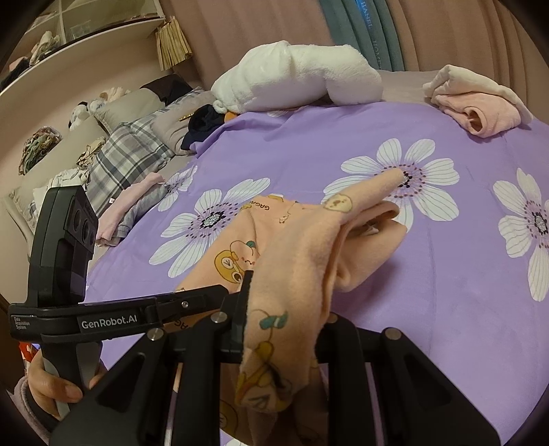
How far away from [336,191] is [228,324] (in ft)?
0.968

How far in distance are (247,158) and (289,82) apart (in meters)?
0.220

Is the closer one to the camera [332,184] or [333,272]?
[333,272]

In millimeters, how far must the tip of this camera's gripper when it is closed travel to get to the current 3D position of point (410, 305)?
142

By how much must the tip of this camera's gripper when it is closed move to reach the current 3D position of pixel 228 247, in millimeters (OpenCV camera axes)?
(-45, -15, 65)

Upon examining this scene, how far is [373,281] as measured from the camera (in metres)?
0.199

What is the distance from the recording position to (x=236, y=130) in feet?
1.840

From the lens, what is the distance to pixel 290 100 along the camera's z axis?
48.1 cm

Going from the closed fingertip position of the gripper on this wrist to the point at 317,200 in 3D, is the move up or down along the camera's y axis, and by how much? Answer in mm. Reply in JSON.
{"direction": "up", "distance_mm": 75}

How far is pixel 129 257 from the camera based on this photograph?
384mm

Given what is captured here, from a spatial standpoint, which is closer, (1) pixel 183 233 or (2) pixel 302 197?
(2) pixel 302 197

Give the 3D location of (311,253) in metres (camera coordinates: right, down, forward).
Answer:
(0.014, 0.011, 0.079)

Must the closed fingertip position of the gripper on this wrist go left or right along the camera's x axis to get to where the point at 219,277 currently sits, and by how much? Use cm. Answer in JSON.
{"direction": "left", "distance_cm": 4.9}

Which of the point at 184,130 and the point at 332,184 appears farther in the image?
the point at 184,130

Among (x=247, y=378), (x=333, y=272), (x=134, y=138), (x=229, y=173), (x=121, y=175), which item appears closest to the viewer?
(x=247, y=378)

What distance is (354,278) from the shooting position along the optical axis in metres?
0.119

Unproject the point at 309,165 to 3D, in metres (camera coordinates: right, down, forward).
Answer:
(0.069, -0.118, 0.410)

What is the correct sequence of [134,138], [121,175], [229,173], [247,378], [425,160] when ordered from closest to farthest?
1. [247,378]
2. [425,160]
3. [229,173]
4. [121,175]
5. [134,138]

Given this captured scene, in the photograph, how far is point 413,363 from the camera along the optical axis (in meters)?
0.050

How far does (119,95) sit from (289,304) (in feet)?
5.071

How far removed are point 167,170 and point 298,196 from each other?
25.75 inches

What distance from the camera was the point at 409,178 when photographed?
0.292 metres

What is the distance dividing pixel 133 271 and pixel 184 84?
4.645 feet

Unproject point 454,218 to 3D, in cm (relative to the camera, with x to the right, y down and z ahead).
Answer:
(24.5, -0.9, 20.9)

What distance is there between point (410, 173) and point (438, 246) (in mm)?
158

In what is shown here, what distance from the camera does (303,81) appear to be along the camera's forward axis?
1.361 feet

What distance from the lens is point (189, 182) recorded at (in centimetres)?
52.1
